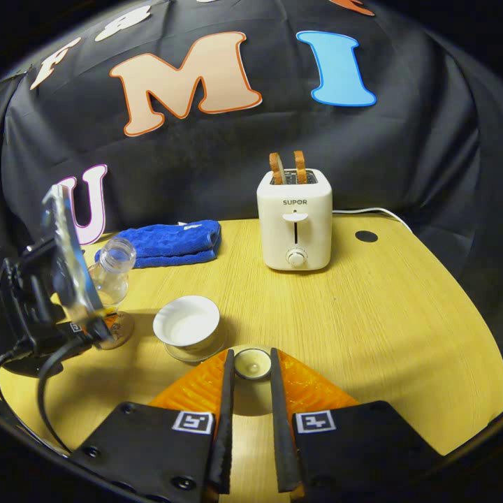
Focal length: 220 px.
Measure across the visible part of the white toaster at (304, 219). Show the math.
Actual size ≈ 11.3 cm
Opposite edges: (260, 221), (331, 218)
Size in the image = √((331 − 260)² + (221 − 218)²) = 71 px
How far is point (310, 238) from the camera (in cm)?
34.6
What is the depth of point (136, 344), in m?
0.28
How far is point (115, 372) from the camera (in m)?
0.23
